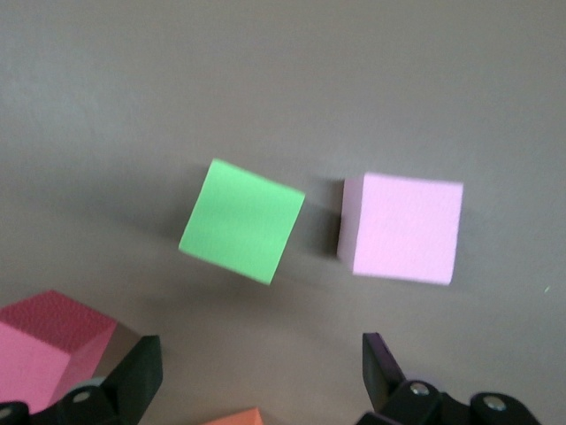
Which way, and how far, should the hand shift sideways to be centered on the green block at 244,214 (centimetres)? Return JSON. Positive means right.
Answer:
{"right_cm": -1.2}
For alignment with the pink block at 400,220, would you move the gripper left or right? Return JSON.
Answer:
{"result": "right"}
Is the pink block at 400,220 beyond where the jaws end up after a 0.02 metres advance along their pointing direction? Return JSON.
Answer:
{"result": true}
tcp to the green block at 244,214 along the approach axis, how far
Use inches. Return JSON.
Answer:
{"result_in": 1.4}
